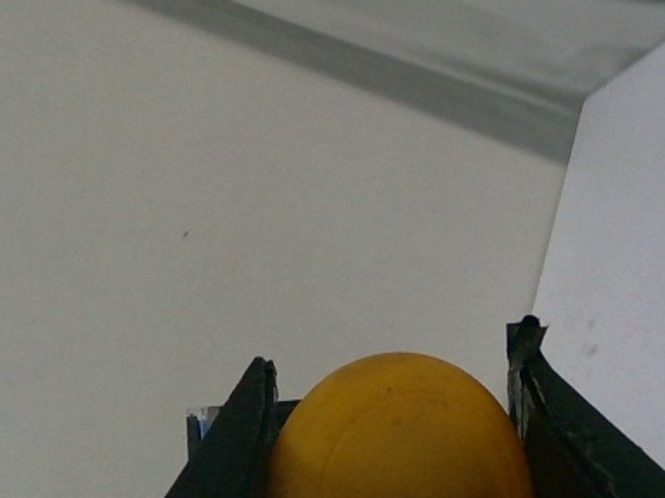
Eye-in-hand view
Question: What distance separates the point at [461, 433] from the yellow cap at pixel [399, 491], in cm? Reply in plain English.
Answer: The vector from the point at [461, 433] to the yellow cap at pixel [399, 491] has a length of 1.1 cm.

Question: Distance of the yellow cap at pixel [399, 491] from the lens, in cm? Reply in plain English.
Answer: The yellow cap at pixel [399, 491] is at a depth of 8.2 cm.

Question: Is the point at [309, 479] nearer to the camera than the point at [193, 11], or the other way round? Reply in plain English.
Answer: Of the point at [193, 11] and the point at [309, 479], nearest the camera position is the point at [309, 479].

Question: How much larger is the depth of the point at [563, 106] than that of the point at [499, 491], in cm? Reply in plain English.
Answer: In this image, the point at [563, 106] is behind the point at [499, 491] by roughly 79.9 cm.

